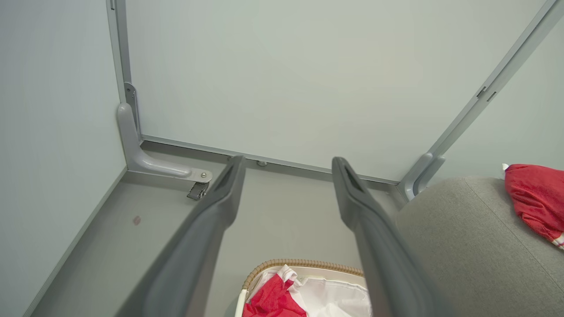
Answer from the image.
Is point (289, 176) less than 500 mm from the camera? Yes or no? -> No
I'm checking: point (302, 281) further than 200 mm from the camera? Yes or no? -> Yes
What's the z-distance of point (335, 53) from the camera? Tell me briefly. -> Close to 544 mm.
